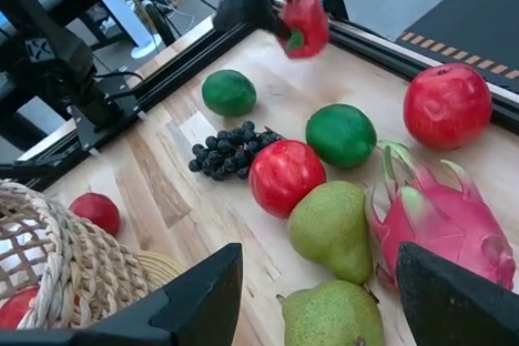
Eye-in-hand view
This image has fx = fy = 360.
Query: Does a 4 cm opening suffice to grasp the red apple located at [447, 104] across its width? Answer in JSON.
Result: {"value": false}
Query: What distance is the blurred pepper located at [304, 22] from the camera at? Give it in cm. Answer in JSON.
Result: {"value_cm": 48.0}
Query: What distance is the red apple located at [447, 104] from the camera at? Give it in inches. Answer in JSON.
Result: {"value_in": 13.0}
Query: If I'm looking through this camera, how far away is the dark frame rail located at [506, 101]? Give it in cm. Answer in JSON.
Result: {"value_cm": 36.5}
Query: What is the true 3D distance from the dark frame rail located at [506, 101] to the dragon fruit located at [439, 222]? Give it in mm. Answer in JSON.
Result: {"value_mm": 204}
